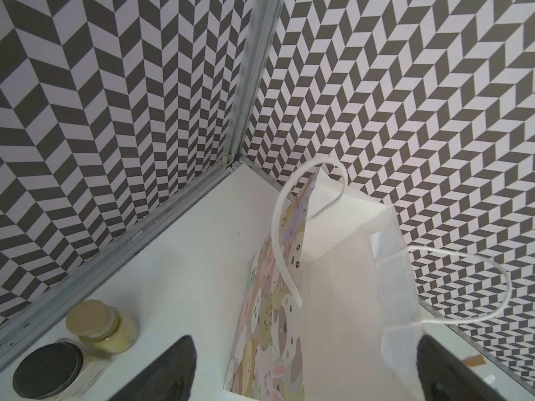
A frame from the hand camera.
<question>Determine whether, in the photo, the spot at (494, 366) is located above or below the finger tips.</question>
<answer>below</answer>
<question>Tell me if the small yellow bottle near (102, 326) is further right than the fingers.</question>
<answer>nope</answer>
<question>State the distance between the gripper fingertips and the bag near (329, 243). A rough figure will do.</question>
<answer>28 cm</answer>
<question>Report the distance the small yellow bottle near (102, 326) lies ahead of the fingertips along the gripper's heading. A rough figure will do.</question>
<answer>8 cm</answer>
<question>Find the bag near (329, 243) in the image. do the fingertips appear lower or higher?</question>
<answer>lower</answer>
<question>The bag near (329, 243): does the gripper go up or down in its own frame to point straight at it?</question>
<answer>down</answer>
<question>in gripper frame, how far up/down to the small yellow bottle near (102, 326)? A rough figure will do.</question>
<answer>down 10 cm</answer>
